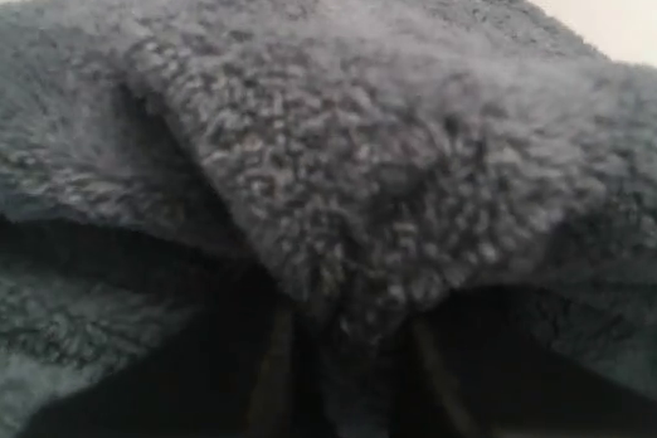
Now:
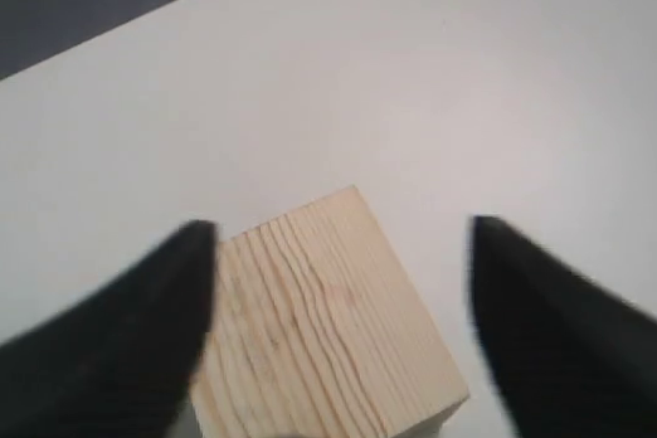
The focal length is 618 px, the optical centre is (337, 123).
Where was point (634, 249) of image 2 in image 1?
out of view
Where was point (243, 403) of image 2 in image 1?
out of view
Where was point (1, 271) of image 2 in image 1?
out of view
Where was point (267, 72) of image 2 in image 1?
out of view
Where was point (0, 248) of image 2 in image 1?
out of view
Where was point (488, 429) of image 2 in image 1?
out of view
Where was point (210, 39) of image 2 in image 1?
out of view
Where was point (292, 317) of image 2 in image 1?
out of view
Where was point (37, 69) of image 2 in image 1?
out of view
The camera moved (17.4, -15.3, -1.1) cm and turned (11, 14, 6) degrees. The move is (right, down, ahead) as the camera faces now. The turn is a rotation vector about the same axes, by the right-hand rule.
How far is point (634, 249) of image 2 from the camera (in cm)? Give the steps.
Match in image 1: out of view, so can't triangulate
Estimated depth ≈ 29.2 cm
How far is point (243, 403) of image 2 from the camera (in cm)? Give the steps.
Match in image 1: out of view, so can't triangulate
Estimated depth ≈ 19.0 cm
